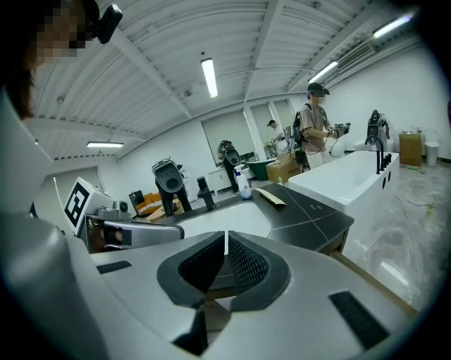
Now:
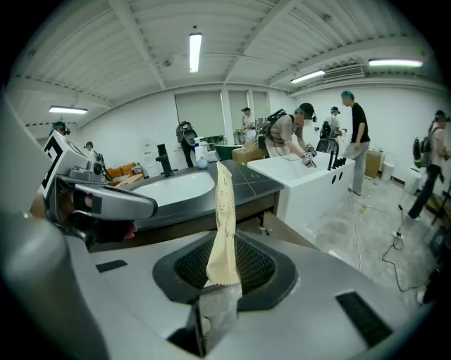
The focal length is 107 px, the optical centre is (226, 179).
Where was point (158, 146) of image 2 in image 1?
[198, 180]
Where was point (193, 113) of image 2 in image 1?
[222, 135]
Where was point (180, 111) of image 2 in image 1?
[209, 136]
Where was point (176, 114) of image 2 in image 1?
[206, 140]
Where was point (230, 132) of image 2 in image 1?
[260, 147]
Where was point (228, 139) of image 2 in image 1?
[259, 154]
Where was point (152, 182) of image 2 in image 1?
[194, 216]
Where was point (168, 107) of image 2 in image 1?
[197, 134]
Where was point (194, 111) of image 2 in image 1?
[222, 133]
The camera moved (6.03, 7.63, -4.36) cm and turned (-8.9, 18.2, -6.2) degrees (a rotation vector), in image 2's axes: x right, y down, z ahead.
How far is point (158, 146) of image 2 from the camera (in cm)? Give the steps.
In image 1: (198, 180)
Lens distortion: too large to triangulate
Depth ~ 50.2 cm
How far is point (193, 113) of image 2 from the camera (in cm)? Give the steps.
In image 1: (222, 135)
Lens distortion: too large to triangulate
Depth ~ 316.7 cm
